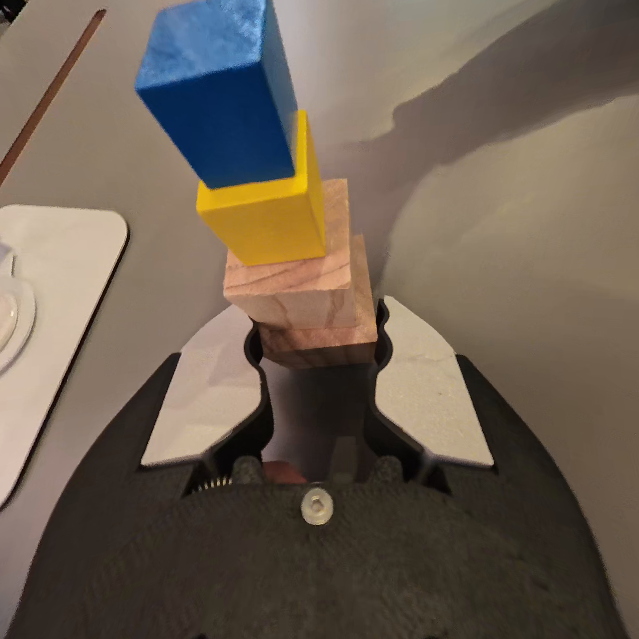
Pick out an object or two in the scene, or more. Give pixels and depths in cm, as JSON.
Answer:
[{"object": "yellow cube", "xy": [266, 228], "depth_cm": 6.5}, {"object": "blue cube", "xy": [214, 114], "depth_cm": 4.4}, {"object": "large wooden cube", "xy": [318, 349], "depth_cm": 10.8}, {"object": "smaller wooden cube", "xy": [294, 297], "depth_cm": 8.0}]

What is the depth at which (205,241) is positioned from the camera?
0.664 feet

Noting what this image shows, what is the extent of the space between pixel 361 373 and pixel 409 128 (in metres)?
0.186

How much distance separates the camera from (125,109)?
0.897 feet

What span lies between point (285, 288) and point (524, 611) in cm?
7.5

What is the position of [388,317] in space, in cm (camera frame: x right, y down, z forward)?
(2.8, -0.1, 10.8)

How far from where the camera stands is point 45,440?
0.571 feet

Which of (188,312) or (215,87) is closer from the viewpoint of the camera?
(215,87)

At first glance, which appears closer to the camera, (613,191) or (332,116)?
(613,191)

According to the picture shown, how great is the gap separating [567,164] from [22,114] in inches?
20.91

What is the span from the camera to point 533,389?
0.444 feet

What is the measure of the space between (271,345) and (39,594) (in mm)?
79

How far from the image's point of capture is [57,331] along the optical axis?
0.195m

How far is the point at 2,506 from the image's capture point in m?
0.165

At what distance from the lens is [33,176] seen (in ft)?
0.868

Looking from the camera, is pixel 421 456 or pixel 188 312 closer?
pixel 421 456

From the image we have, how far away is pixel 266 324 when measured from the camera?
0.103m

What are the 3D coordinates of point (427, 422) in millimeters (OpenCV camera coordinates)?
(27, 26, 68)
